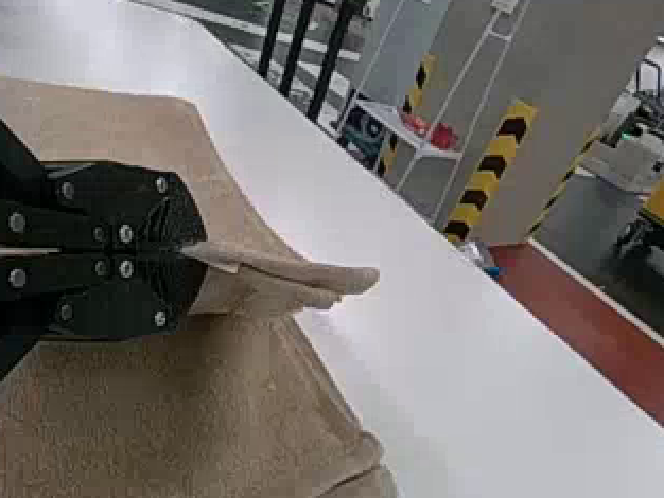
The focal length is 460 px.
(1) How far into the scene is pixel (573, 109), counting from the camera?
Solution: Looks like 218.4 cm.
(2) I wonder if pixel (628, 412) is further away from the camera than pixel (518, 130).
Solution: No
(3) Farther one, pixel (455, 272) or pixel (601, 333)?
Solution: pixel (601, 333)
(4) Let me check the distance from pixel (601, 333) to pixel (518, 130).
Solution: Looks like 109.5 cm.
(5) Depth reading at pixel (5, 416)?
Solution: About 19.2 cm.
